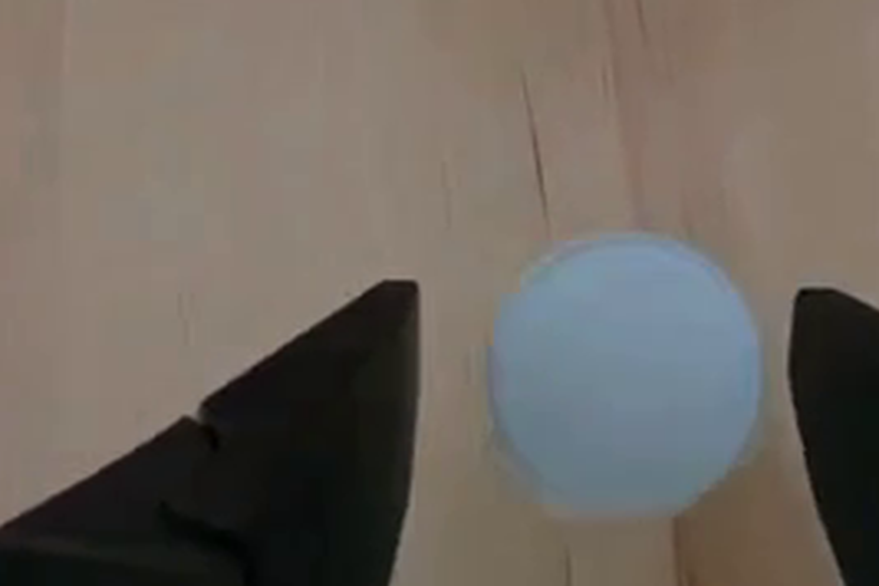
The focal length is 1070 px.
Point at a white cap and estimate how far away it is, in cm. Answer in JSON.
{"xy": [627, 344], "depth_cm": 9.6}
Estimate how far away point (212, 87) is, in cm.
17.6
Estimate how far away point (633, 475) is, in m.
0.098
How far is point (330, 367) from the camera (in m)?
0.084
